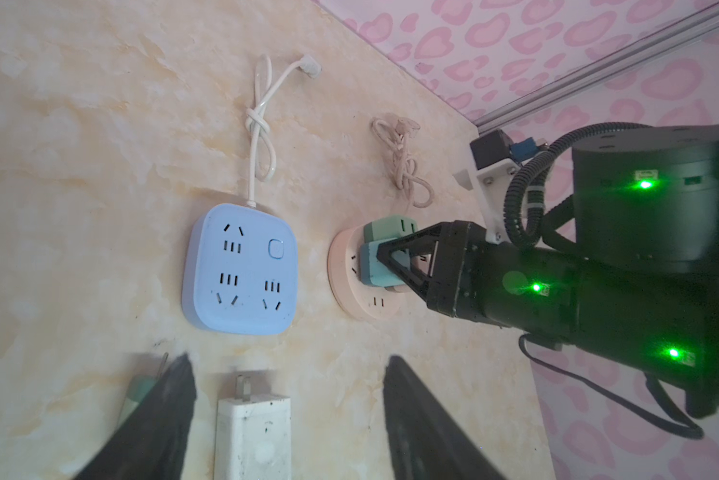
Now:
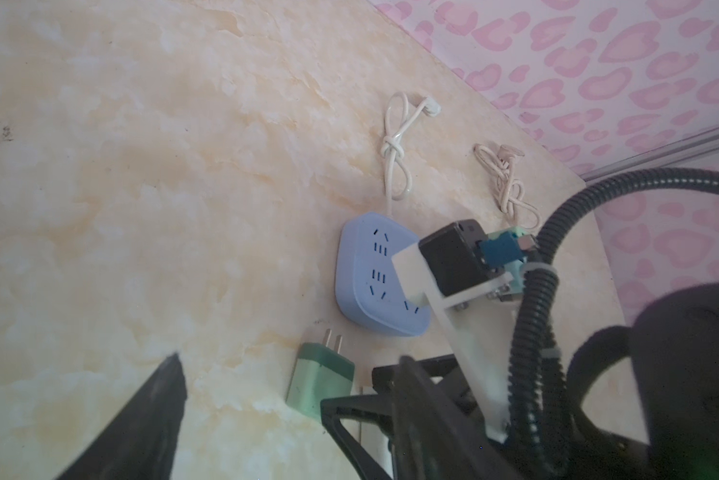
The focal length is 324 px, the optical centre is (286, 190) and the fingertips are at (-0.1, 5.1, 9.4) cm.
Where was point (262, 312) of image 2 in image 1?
[74, 353]
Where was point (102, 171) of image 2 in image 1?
out of view
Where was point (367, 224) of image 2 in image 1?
[216, 220]
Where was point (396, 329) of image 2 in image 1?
[252, 333]
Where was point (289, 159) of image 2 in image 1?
[115, 152]
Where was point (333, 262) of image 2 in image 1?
[180, 269]
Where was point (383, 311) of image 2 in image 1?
[234, 317]
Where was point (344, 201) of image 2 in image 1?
[198, 191]
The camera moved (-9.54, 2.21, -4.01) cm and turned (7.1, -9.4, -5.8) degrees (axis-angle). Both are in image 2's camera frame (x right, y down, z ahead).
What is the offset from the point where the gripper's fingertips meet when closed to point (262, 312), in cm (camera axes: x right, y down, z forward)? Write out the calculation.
Same point in image 1: (74, 353)
Lens distortion: small
With the camera's turn undone = (74, 353) rotated by (-7.1, 9.4, 5.8) degrees = (116, 369)
Disparity in x = 116 − 262 = -146 px
Pixels from centre = 116 − 286 = -170 px
Depth = (focal length × move right − pixels from centre × move ahead) / disparity = (324 × (-9.54) − (-170) × (-4.01)) / (-146) = (-3090.96 − 681.7) / (-146) = -3772.66 / (-146) = 25.8 cm
Right of the camera ≈ -1.9 cm
Down from the camera ≈ 9.1 cm
Offset = (right, down, depth) − fingertips = (-1.9, 9.1, 25.8) − (-0.1, 5.1, 9.4) = (-1.8, 4.0, 16.4) cm
Would the fingertips close on that exact spot? no
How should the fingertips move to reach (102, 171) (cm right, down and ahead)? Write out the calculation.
Same point in image 1: out of view, so can't triangulate
Depth ≈ 23.6 cm
Right of the camera = (x − centre x) × depth / focal length = (102 − 286) × 23.6 / 324 = -13.4 cm
Down from the camera = (y − centre y) × depth / focal length = (171 − 190) × 23.6 / 324 = -1.4 cm
Offset = (right, down, depth) − fingertips = (-13.4, -1.4, 23.6) − (-0.1, 5.1, 9.4) = (-13.3, -6.5, 14.2) cm
Would the fingertips close on that exact spot? no
